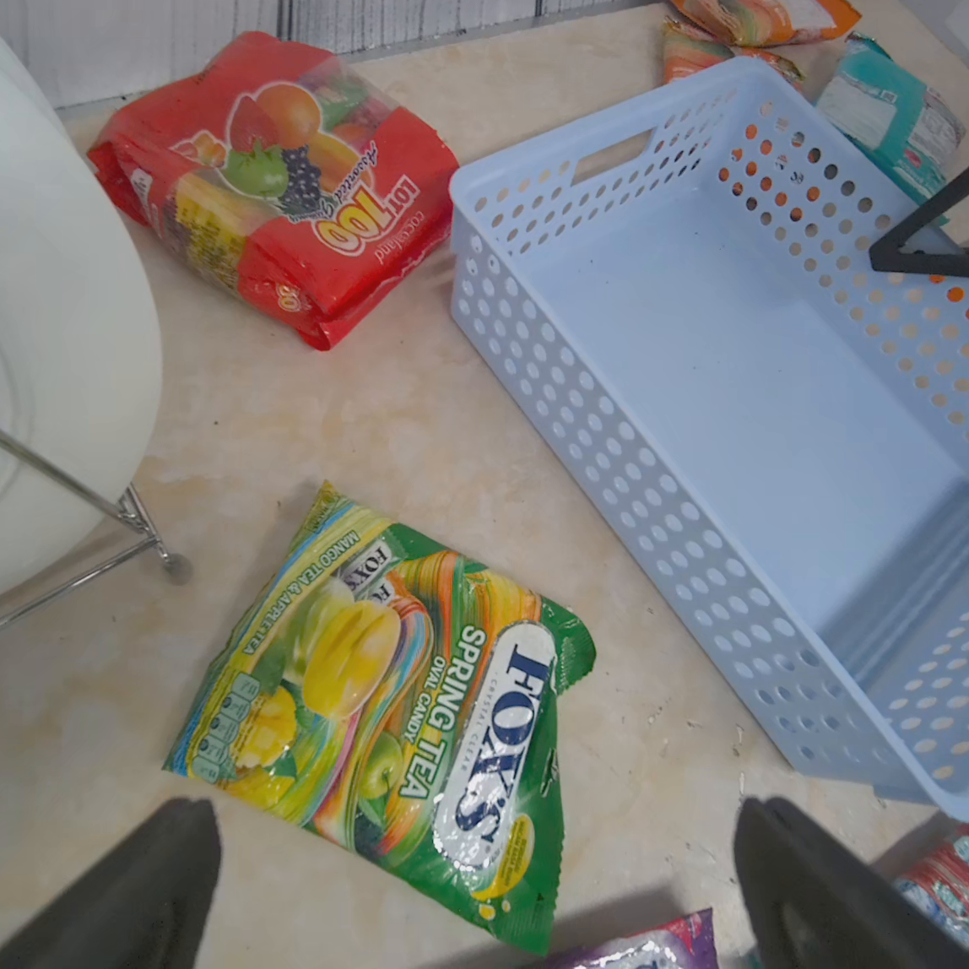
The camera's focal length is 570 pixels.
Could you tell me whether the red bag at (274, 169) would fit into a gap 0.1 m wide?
No

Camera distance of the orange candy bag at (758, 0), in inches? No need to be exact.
19 in from the camera.

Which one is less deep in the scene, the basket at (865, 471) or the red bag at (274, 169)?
The red bag.

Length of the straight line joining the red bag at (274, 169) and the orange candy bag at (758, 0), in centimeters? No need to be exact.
Just about 45 cm.

